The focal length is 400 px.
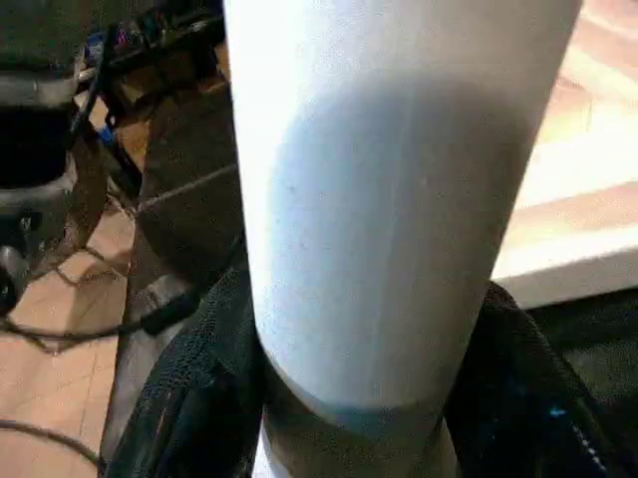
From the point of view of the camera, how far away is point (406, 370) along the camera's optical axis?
63 mm

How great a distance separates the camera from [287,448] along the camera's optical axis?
0.262 ft

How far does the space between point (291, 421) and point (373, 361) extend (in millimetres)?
25

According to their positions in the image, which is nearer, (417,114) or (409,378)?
(417,114)

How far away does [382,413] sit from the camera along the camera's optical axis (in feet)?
0.223

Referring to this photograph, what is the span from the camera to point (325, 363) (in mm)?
63

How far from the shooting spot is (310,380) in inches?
2.61

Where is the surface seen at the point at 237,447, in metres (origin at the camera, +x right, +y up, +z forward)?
(-0.014, -0.035, 0.067)

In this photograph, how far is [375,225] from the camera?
50 millimetres

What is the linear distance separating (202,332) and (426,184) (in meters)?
0.047

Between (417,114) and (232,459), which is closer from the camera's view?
(417,114)

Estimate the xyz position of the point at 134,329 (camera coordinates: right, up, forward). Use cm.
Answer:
(-15.3, -7.3, 32.6)

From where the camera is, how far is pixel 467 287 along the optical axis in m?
0.059

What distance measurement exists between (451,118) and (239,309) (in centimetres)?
5.1

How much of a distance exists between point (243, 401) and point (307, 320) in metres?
0.019

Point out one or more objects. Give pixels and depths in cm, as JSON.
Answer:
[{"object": "leg", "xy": [390, 219], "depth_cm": 4.9}]

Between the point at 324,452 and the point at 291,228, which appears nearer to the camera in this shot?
the point at 291,228

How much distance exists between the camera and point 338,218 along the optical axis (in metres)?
0.050
